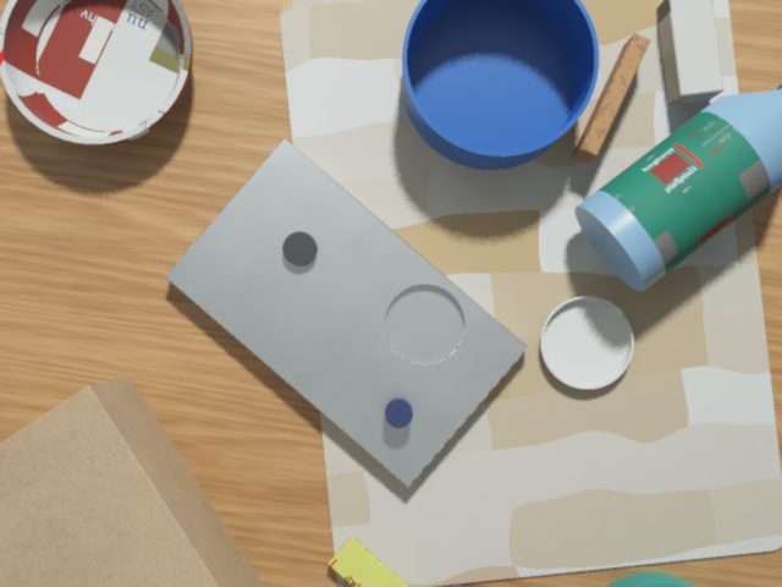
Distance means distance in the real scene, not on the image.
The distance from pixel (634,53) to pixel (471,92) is 9.7 cm.
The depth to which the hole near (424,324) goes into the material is 0.5 cm.
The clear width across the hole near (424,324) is 4.7 cm.
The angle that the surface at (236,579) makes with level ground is 90 deg.
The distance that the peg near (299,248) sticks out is 0.6 cm.
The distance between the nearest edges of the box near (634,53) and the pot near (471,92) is 0.9 cm.
